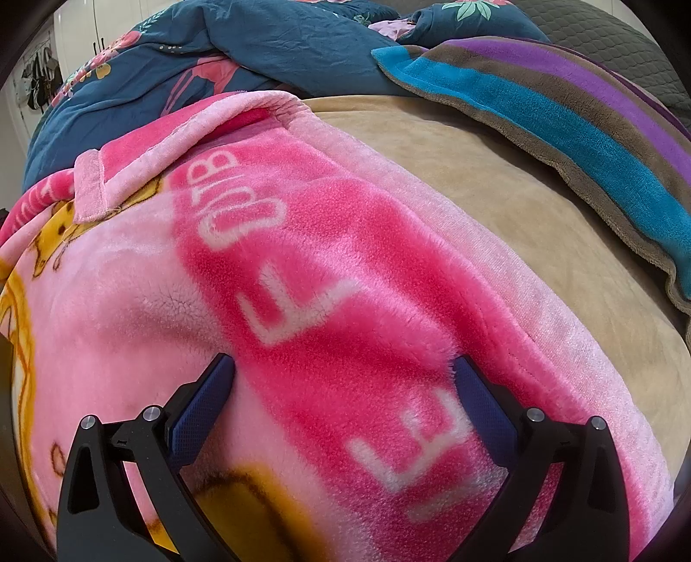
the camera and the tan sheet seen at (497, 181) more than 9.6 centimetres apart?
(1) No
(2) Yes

(2)

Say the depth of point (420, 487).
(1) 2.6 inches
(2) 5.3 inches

(1)

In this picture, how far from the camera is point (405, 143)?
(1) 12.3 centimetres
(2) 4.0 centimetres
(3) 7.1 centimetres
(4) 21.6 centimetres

(4)

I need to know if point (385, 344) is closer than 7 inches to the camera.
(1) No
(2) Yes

(2)

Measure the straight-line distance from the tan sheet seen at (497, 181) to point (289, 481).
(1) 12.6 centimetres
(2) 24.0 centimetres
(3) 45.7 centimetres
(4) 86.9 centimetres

(2)

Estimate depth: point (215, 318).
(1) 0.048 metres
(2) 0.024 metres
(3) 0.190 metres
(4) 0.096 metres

(4)

